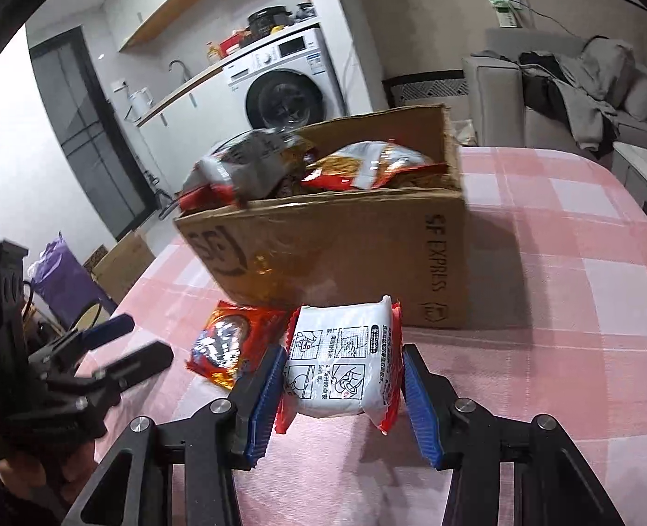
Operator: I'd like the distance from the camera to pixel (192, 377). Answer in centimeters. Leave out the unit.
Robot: 25
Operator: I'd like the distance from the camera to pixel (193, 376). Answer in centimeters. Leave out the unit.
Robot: 25
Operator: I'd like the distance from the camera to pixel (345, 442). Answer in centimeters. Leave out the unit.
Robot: 16
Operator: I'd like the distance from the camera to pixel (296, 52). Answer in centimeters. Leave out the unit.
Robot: 132
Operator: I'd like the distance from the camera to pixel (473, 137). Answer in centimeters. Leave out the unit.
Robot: 167
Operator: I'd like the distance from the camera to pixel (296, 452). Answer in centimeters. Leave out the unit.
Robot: 16
